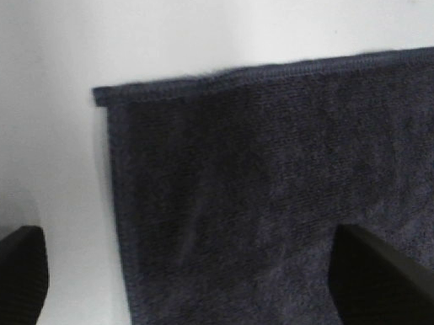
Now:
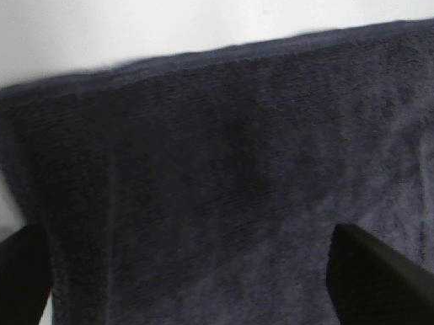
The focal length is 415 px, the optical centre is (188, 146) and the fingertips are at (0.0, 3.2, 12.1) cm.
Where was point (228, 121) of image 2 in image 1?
[302, 128]
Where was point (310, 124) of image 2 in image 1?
[368, 135]
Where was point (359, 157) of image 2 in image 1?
[407, 168]
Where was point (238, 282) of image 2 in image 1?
[303, 273]
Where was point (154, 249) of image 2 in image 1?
[237, 237]
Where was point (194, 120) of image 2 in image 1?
[274, 125]
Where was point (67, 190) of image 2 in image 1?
[171, 180]
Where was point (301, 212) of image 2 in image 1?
[357, 215]
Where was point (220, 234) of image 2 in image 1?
[290, 229]
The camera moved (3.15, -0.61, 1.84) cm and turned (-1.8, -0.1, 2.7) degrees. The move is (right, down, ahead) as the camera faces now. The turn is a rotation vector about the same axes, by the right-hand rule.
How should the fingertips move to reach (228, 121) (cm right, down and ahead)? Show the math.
In image 1: (302, 128)
Lens distortion: small
With the camera's turn undone = (302, 128) rotated by (1.8, 0.1, -2.7) degrees = (302, 110)
Shift in x = 302 - 228 = 74 px
Pixels from centre = 302 - 188 = 114 px
Depth = (focal length · move right - pixels from centre · move ahead) / shift = (415 · 3.15 - 114 · 1.84) / 74 = (1307.25 - 209.76) / 74 = 1097.49 / 74 = 14.8 cm
Right of the camera = (x - centre x) · depth / focal length = (228 - 188) · 14.8 / 415 = 1.4 cm
Down from the camera = (y - centre y) · depth / focal length = (121 - 146) · 14.8 / 415 = -0.9 cm
Offset = (right, down, depth) - fingertips = (1.4, -0.9, 14.8) - (0.0, 3.2, 12.1) = (1.4, -4.1, 2.7) cm
If I closed now, would that point be between the fingertips? no
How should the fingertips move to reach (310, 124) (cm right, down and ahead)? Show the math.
In image 1: (368, 135)
Lens distortion: small
With the camera's turn undone = (368, 135) rotated by (1.8, 0.1, -2.7) degrees = (368, 113)
Shift in x = 368 - 310 = 58 px
Pixels from centre = 368 - 188 = 180 px
Depth = (focal length · move right - pixels from centre · move ahead) / shift = (415 · 3.15 - 180 · 1.84) / 58 = (1307.25 - 331.2) / 58 = 976.05 / 58 = 16.8 cm
Right of the camera = (x - centre x) · depth / focal length = (310 - 188) · 16.8 / 415 = 4.9 cm
Down from the camera = (y - centre y) · depth / focal length = (124 - 146) · 16.8 / 415 = -0.9 cm
Offset = (right, down, depth) - fingertips = (4.9, -0.9, 16.8) - (0.0, 3.2, 12.1) = (4.9, -4.1, 4.7) cm
If I closed now, would that point be between the fingertips? no
